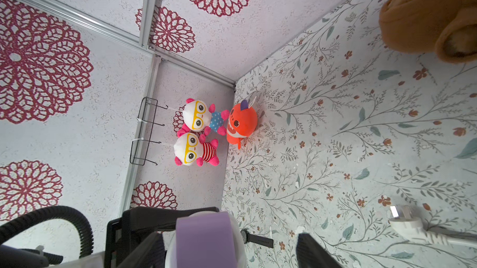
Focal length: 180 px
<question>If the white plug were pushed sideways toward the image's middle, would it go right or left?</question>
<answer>left</answer>
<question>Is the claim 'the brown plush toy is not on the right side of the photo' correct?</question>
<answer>no</answer>
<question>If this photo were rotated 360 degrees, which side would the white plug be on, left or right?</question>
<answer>right</answer>
